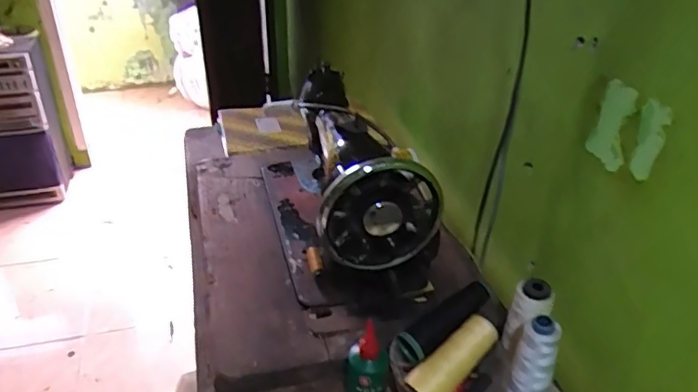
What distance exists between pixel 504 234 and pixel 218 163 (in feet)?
1.651

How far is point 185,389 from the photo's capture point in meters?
1.377

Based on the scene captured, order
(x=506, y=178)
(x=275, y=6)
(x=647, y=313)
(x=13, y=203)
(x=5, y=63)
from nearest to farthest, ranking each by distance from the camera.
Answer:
(x=647, y=313) < (x=506, y=178) < (x=5, y=63) < (x=13, y=203) < (x=275, y=6)

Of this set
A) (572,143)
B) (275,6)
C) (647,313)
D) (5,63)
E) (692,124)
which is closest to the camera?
(692,124)

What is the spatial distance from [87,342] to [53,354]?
0.290 feet

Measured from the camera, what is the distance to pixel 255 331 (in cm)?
68.4

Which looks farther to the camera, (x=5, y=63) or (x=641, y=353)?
(x=5, y=63)

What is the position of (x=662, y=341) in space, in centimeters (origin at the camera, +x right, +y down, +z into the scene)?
(30.3, 14.1, 55.7)

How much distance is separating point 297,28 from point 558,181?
5.405 feet

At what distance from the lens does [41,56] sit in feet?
7.765

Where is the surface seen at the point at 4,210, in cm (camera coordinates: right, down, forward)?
(-128.3, 5.5, 215.4)

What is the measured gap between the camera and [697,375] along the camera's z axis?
0.520m

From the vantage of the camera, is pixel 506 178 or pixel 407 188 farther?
pixel 506 178

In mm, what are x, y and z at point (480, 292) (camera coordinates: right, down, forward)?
(145, 106, 635)

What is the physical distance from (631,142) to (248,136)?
2.382 ft

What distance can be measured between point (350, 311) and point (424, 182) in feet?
0.666

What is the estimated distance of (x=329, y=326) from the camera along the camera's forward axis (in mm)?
694

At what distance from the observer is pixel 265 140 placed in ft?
3.570

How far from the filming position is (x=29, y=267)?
190.9 centimetres

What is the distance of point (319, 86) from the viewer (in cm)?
83.3

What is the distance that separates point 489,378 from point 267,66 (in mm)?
1952

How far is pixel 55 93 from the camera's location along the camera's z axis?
90.66 inches
